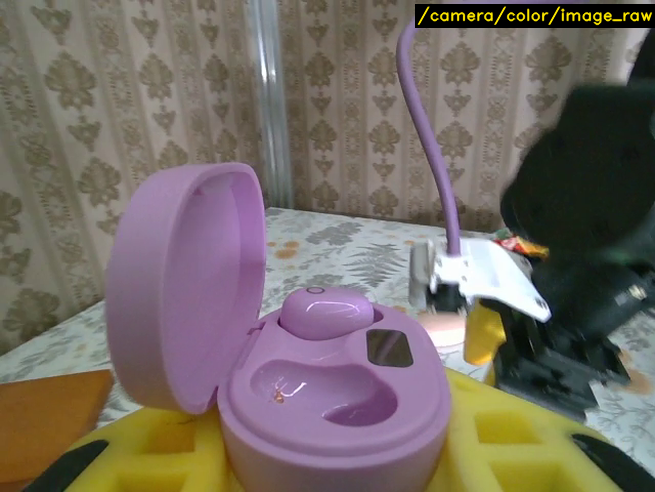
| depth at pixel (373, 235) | 76.0 centimetres |
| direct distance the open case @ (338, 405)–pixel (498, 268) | 20.4 centimetres |
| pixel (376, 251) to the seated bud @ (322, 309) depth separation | 60.4 centimetres |
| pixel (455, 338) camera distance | 44.6 centimetres |
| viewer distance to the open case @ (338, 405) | 6.8 centimetres |
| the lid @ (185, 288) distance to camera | 7.3 centimetres |
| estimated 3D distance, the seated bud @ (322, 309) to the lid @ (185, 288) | 2.9 centimetres |
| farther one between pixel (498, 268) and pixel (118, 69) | pixel (118, 69) |
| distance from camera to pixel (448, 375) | 7.9 centimetres |
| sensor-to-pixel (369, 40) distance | 76.0 centimetres |
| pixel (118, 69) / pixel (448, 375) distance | 66.1 centimetres |
